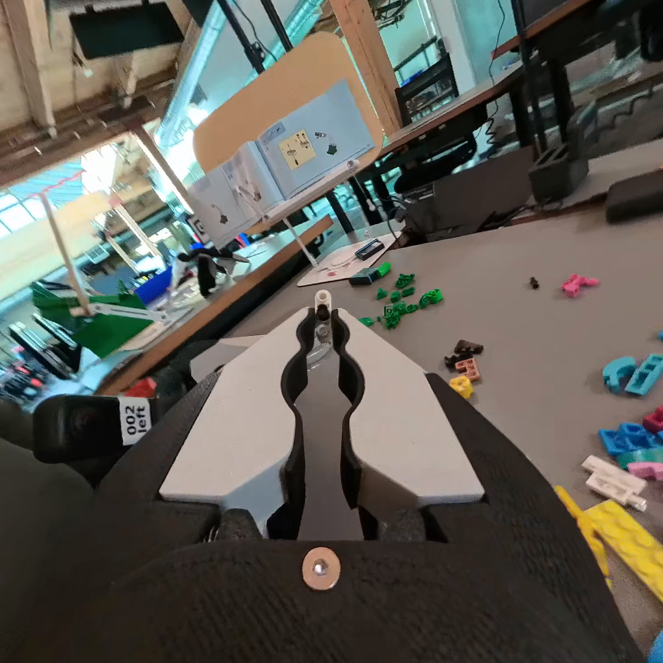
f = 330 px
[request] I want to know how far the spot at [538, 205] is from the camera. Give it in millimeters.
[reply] 458
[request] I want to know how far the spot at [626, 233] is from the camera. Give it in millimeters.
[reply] 326
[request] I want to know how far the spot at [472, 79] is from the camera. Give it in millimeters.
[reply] 3304
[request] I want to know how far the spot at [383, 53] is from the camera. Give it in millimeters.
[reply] 2563
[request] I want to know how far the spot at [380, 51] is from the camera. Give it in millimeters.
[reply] 2549
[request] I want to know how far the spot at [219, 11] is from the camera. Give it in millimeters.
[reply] 3606
